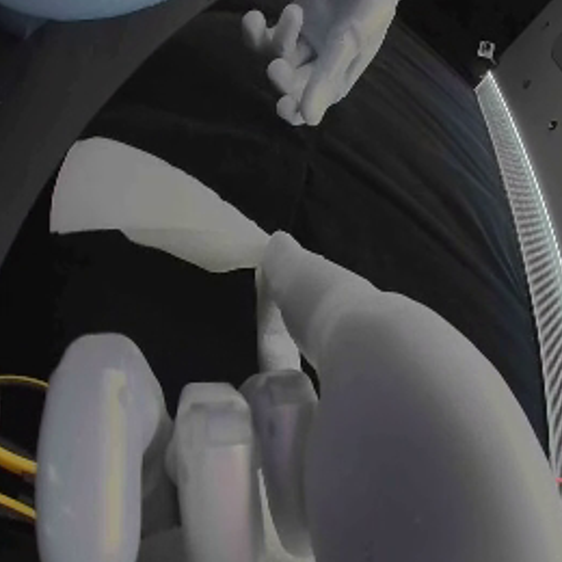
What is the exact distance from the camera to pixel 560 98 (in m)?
1.31

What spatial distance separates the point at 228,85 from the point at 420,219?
785 millimetres

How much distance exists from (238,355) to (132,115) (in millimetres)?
611

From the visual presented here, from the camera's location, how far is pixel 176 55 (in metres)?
0.90

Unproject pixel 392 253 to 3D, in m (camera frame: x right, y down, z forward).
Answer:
(0.354, -0.078, 0.893)

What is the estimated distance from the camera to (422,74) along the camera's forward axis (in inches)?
66.89

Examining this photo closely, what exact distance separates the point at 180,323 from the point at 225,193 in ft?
0.99

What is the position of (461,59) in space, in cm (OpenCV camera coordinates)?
(161.7, -183.6, 224.3)

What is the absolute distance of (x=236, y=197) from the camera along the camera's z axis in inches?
29.37

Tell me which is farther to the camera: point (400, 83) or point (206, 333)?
point (400, 83)

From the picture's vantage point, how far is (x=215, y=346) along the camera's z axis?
577 mm

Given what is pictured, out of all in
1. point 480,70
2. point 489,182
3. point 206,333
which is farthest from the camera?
point 480,70

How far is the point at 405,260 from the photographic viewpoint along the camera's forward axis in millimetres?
909

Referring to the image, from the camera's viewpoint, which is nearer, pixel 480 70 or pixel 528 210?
pixel 528 210

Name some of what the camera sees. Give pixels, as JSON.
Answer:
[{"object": "mask", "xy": [145, 206]}]

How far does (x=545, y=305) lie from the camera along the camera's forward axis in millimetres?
1121

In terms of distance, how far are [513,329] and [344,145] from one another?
1021 mm

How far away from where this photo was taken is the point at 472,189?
135.5 centimetres
